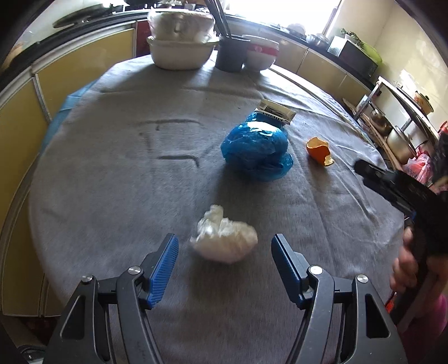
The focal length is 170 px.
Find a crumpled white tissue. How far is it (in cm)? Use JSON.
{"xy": [224, 240], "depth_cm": 12.0}
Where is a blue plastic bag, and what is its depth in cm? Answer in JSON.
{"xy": [256, 149], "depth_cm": 15.0}
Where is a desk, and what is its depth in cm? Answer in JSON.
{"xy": [98, 179], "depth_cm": 15.6}
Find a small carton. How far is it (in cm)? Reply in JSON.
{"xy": [276, 111], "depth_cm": 18.4}
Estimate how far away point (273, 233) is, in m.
0.17
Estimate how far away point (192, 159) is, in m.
0.20
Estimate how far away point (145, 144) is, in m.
0.19
